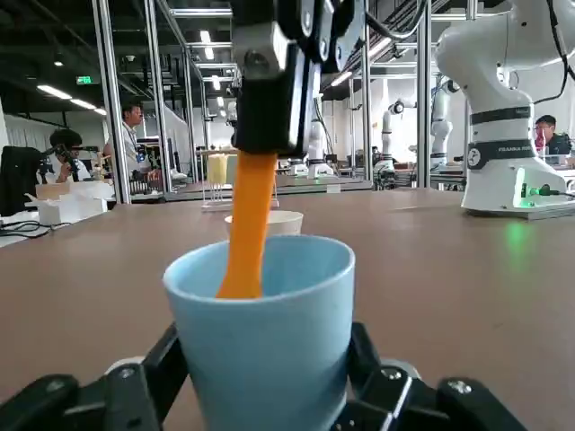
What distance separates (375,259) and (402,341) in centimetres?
20.8

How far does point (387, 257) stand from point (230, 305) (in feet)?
1.237

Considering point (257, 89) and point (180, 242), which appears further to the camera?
point (180, 242)

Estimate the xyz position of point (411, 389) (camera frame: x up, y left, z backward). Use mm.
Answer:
(-47, -34, -97)

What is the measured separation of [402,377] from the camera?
0.328 ft

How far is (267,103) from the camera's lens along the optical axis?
4.89 inches

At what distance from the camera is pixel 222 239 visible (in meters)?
0.608

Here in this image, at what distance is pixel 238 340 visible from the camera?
0.104 meters

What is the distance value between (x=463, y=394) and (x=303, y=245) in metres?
0.089

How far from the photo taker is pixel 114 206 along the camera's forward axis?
1.262 meters

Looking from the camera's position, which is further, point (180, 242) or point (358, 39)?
point (180, 242)

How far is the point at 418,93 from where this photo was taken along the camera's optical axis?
137.7 centimetres

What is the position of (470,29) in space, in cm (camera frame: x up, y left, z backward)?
(37.9, -35.9, -68.3)

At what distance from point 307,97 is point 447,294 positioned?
0.258m

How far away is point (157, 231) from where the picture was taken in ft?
2.359

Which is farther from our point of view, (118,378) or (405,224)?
(405,224)

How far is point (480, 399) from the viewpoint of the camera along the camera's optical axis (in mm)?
91

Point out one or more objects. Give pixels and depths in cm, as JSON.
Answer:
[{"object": "blue cup", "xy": [260, 345], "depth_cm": 10.4}]
